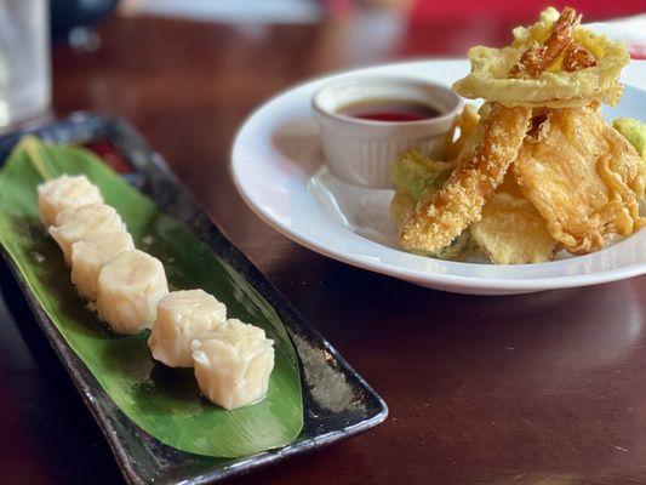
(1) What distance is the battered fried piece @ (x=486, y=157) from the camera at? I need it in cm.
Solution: About 57.6 cm.
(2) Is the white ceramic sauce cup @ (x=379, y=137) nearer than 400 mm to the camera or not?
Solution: No.
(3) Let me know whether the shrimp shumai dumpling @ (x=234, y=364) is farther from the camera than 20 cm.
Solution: Yes.
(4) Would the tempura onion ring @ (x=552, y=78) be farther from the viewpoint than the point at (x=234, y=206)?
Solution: No.
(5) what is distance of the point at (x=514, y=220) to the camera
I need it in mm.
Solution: About 578 mm.
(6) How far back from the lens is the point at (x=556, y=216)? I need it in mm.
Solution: About 568 mm.
